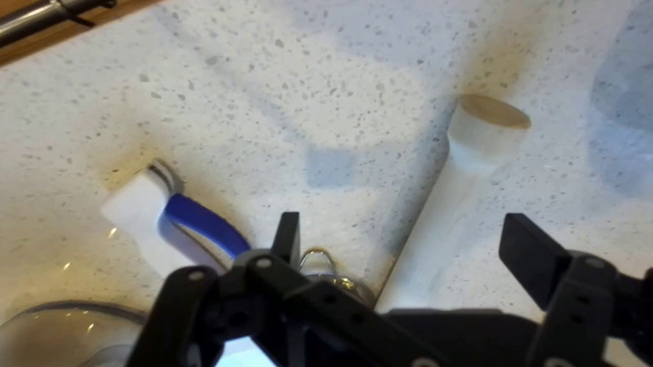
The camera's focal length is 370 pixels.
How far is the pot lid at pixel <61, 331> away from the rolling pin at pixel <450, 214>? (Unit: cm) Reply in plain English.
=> It's about 29.7 cm.
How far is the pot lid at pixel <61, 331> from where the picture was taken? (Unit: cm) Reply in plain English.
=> Depth: 28.3 cm.
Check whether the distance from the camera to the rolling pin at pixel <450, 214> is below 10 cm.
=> no
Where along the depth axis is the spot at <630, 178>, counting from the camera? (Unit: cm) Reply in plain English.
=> Roughly 26.6 cm.
